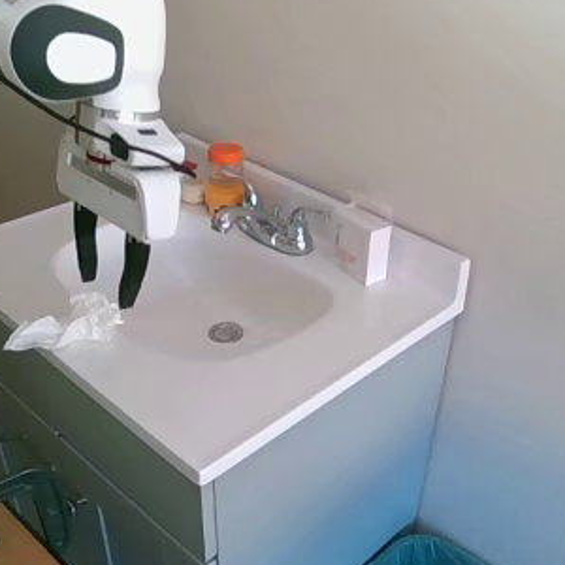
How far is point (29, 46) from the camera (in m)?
0.658
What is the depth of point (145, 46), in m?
0.740
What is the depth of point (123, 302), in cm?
84.6
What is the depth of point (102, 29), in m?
0.689
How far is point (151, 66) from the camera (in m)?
0.755
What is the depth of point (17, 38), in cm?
65.6
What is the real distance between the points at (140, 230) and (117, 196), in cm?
5.3
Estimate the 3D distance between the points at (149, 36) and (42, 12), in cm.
11.4
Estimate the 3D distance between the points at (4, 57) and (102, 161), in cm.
14.6
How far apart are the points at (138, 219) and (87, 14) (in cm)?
20.0
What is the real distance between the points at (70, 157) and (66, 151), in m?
0.007
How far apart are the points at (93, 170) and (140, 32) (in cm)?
16.7
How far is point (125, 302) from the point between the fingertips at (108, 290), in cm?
4.8
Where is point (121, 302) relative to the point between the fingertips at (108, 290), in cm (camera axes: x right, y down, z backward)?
2.5, 1.5, 3.9
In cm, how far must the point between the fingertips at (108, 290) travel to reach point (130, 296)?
5.0
